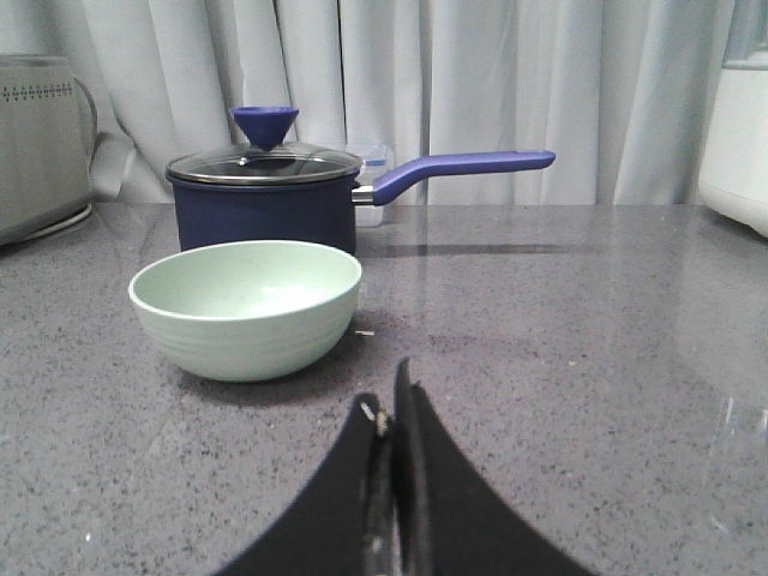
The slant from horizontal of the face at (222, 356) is 68°.
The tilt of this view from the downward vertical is 70°.
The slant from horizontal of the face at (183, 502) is 0°.
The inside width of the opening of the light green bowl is 0.131 m.
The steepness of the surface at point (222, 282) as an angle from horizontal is 72°.
